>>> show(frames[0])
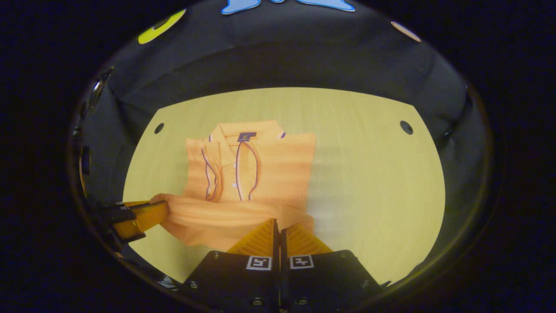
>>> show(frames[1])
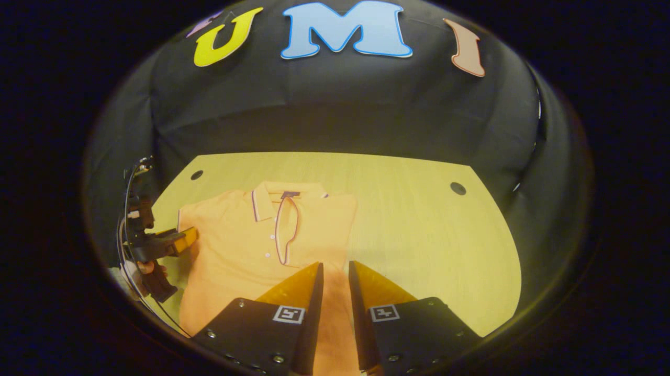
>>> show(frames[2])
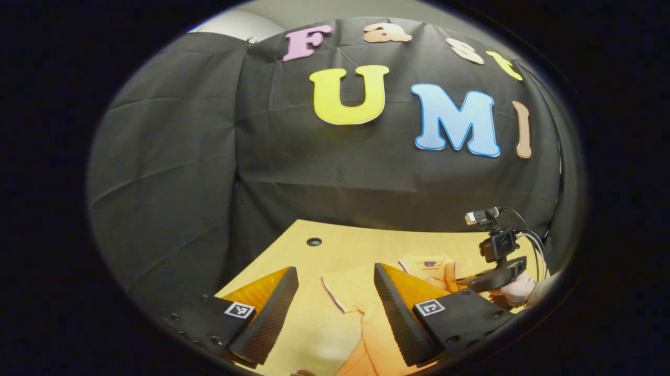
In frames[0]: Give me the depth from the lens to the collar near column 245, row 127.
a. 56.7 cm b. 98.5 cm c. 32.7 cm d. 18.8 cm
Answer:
c
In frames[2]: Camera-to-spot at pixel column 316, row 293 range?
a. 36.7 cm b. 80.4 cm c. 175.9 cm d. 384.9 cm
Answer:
a
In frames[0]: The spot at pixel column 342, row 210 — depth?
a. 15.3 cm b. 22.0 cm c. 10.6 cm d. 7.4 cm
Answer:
b
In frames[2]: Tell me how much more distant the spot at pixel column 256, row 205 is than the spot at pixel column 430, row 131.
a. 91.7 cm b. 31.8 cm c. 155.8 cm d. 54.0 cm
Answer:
b
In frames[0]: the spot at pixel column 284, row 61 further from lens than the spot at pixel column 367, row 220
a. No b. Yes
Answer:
b
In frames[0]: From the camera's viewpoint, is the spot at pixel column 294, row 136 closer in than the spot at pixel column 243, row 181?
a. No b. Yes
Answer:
a
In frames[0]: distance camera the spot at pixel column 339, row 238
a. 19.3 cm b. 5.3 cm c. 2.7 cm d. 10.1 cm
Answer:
a
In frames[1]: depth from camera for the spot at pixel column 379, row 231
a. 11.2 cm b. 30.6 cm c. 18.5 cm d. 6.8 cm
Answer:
b
